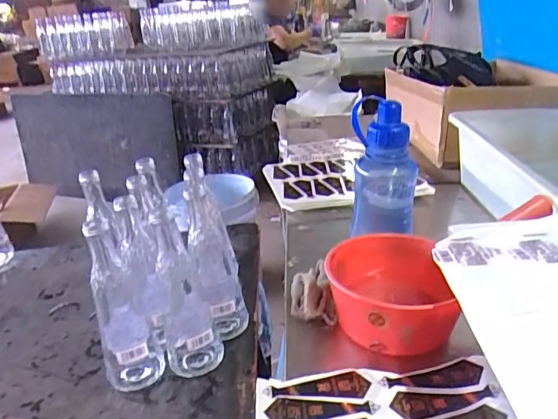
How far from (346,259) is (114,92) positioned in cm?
233.6

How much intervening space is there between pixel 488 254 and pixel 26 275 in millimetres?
826

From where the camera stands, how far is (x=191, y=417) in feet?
1.85

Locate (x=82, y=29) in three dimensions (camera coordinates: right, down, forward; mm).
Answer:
(-1008, -921, 2612)

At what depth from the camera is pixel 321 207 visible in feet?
3.15

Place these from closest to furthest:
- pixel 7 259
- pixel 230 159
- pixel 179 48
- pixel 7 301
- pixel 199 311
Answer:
pixel 199 311
pixel 7 301
pixel 7 259
pixel 179 48
pixel 230 159

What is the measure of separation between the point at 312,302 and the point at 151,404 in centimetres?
22.5

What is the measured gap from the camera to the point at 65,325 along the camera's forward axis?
0.77 metres

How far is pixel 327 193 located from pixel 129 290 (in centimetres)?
48.5

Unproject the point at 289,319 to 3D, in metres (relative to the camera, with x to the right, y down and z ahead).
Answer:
(0.014, 0.141, 0.633)

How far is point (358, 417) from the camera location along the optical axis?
18.69 inches

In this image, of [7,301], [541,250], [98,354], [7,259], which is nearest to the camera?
[541,250]

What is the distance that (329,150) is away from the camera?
1.45 metres

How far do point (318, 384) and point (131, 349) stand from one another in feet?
0.75

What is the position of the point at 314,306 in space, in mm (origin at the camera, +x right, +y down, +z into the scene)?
(45, 122, 626)

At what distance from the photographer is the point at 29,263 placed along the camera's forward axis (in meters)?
1.00

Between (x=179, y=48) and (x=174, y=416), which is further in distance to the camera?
(x=179, y=48)

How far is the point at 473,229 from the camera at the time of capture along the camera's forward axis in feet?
1.97

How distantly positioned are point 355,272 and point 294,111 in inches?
75.71

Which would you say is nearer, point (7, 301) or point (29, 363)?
point (29, 363)

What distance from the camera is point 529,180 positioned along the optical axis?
39.45 inches

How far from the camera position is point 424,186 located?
1.03 meters

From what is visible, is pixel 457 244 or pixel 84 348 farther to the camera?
pixel 84 348
